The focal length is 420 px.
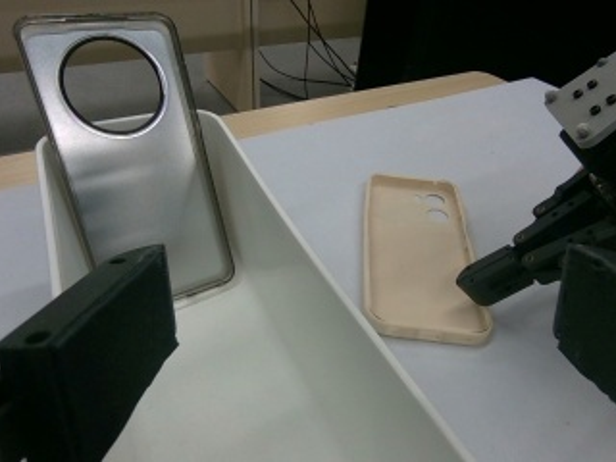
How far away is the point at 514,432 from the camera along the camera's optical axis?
21.6 centimetres

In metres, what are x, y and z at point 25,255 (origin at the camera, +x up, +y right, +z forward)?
(-0.017, -0.193, 0.297)

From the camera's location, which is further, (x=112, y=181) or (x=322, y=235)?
(x=322, y=235)

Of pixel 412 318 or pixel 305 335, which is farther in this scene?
pixel 412 318

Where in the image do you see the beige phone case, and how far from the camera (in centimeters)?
[416, 255], 31.7 centimeters

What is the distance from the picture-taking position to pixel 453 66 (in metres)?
1.386

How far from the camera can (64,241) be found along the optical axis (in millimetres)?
195

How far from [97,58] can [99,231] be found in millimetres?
1480

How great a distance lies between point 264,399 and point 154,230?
11.9 centimetres

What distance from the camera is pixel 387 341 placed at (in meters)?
0.258

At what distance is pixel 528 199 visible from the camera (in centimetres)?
38.3

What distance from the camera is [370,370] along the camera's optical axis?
15.2cm

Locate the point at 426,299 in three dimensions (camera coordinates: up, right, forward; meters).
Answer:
(-0.047, 0.082, 0.283)

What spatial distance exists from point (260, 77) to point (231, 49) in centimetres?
53.7

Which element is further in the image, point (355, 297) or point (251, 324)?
point (355, 297)

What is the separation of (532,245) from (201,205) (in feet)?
0.672

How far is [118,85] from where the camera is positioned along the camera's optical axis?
2.116 m

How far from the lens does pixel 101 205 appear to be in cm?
24.2
